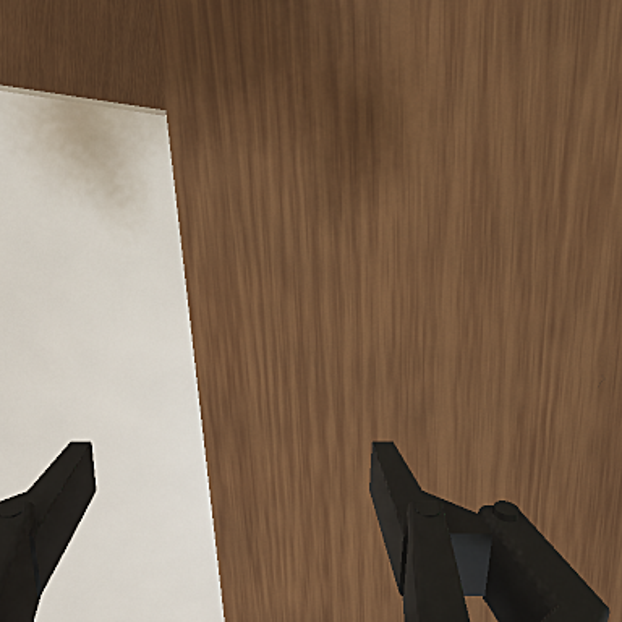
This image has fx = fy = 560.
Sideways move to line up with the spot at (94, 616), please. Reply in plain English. Seen from the wrist camera, the spot at (94, 616) is offset from the fingertips by 7.4 cm to the left.
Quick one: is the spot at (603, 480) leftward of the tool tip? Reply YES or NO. NO
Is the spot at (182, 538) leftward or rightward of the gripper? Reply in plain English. With respect to the fingers, the spot at (182, 538) is located on the left.
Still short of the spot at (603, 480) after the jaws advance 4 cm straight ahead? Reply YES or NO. YES
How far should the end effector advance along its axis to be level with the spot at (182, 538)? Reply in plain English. Only counting the approach direction, the spot at (182, 538) is forward of the fingertip plane by 9.0 cm.
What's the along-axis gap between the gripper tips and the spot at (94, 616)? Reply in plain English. Only counting the approach direction, the spot at (94, 616) is forward of the fingertip plane by 9.0 cm.
